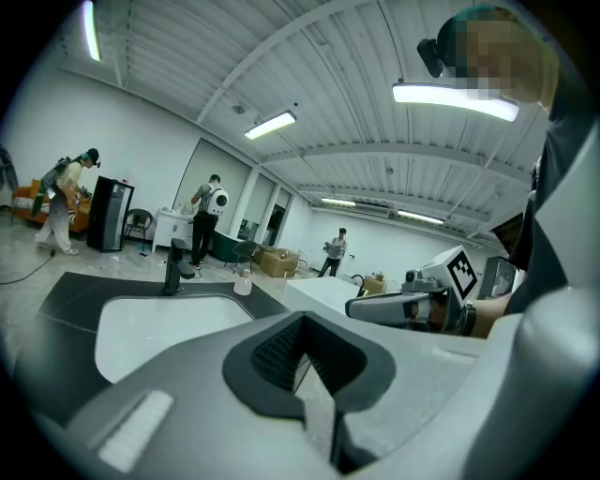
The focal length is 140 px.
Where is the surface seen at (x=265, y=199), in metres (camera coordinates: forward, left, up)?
(4.203, 1.119, 1.330)

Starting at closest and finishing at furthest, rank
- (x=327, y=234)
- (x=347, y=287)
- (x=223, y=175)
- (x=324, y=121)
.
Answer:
(x=324, y=121), (x=347, y=287), (x=223, y=175), (x=327, y=234)

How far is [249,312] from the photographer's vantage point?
18.44 inches

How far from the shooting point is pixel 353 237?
458.7 cm

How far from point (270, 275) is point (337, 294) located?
1.855 m

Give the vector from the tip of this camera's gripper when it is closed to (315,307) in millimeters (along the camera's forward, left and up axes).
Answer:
(1183, -122, -574)

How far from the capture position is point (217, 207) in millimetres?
2100

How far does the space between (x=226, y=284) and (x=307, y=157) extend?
9.305 feet

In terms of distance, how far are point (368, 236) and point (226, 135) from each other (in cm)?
482.7

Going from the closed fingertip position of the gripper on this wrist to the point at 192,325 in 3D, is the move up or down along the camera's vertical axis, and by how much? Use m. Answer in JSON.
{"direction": "down", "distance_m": 0.193}

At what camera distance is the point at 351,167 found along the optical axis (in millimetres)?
2731

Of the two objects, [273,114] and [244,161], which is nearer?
[273,114]

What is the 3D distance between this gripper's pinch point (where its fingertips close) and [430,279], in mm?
178

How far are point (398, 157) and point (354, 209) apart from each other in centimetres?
259.5

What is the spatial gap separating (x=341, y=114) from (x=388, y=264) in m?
4.070

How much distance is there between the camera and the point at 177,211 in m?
2.310

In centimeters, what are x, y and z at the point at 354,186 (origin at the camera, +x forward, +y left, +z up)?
(347.5, -139.7, 148.5)

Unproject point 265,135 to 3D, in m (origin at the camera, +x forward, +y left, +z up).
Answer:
(2.464, 0.744, 2.198)

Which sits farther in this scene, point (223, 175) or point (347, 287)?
point (223, 175)

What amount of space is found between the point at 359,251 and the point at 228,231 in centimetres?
403.6

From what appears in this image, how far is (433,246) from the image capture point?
333.8cm

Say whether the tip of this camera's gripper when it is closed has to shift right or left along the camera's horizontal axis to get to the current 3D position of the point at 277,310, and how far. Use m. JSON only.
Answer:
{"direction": "left", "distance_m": 0.107}

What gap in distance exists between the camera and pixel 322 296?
158.2 cm

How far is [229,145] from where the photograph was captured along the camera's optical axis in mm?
2865

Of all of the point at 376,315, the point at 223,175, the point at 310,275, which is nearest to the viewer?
the point at 376,315

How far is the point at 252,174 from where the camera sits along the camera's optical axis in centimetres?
353.3

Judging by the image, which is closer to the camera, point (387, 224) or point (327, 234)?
point (387, 224)
